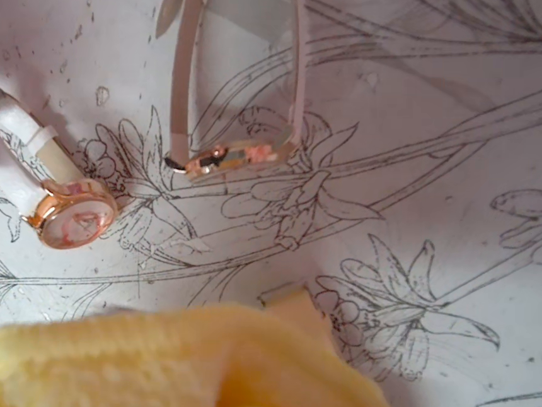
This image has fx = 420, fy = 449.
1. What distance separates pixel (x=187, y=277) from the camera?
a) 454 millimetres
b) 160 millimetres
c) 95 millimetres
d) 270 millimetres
b
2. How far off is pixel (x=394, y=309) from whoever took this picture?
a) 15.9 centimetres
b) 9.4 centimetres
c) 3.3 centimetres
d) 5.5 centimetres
a
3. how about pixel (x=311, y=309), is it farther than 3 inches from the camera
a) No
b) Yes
b
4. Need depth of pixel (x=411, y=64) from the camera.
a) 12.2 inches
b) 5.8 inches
b
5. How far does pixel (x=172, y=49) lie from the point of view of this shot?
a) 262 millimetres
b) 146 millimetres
b
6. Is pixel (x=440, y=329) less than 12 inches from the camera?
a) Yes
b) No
a
